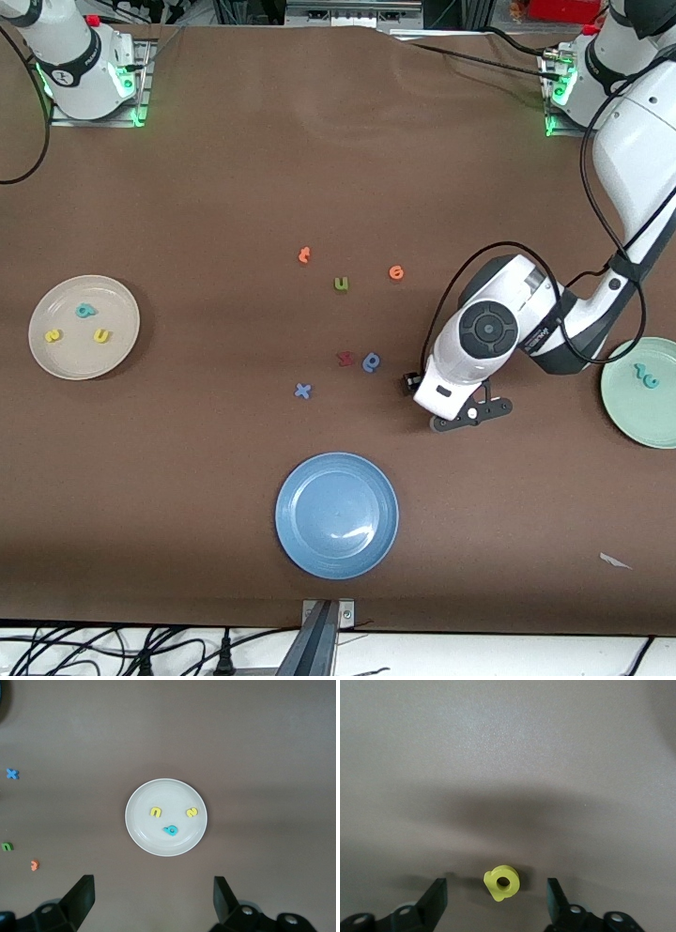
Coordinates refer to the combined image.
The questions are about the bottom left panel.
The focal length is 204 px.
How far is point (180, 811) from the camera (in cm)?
50.6
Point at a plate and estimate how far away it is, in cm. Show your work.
Location: (137, 833)
Opposite edges: (125, 817), (207, 817)
Apparent span = 207 - 125 = 82 px
Actual span ≈ 20.2 cm
Depth = focal length * actual span / apparent span = 204 * 20.2 / 82 = 50.3 cm
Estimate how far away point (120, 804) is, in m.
0.519
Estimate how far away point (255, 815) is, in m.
0.500
